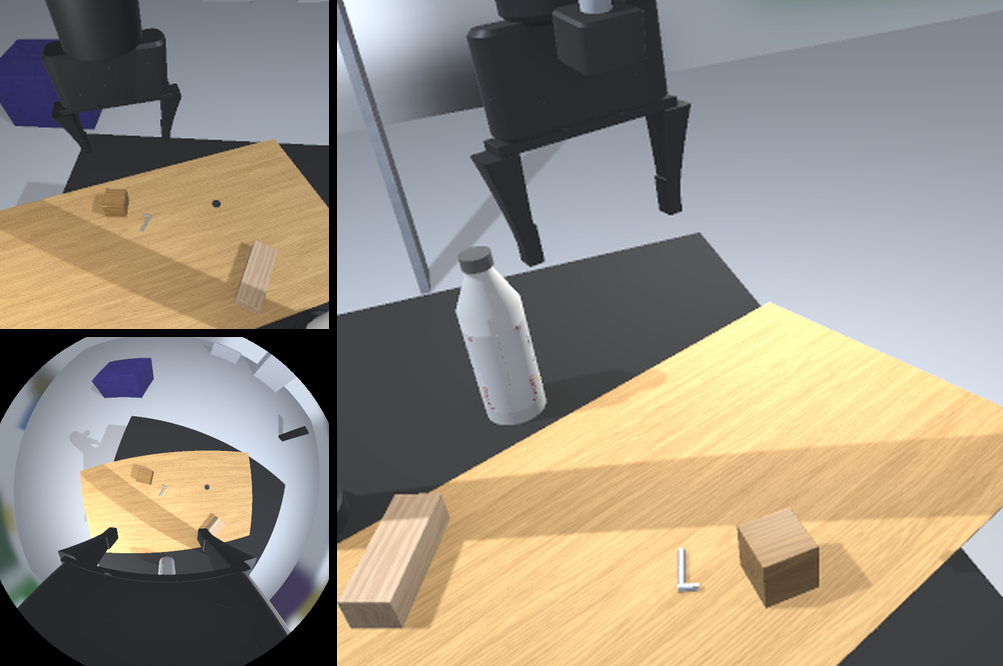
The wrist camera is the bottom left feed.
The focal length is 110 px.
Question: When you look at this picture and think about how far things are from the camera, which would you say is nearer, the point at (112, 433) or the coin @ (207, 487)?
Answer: the coin @ (207, 487)

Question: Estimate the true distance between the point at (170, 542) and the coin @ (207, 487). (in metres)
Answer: Best guess: 0.240 m.

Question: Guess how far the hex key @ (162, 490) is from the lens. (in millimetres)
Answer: The depth is 369 mm.

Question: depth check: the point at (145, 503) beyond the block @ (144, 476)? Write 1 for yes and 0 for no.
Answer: 1

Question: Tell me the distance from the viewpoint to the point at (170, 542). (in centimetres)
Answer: Approximately 40.0 cm.

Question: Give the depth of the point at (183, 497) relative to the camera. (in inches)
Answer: 14.8 in or so.

